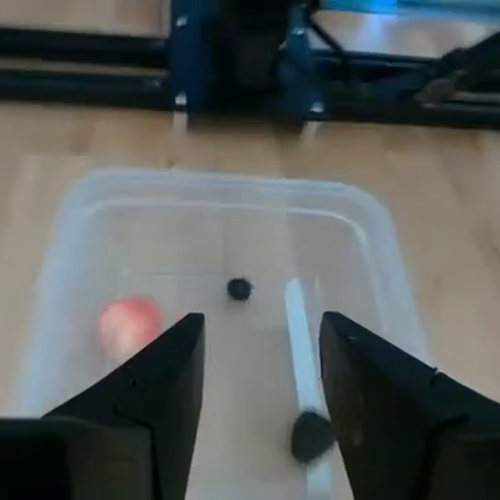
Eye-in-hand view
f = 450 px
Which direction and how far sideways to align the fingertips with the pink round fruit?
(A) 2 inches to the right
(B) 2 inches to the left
B
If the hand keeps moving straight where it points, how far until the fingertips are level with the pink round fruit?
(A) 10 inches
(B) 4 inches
B
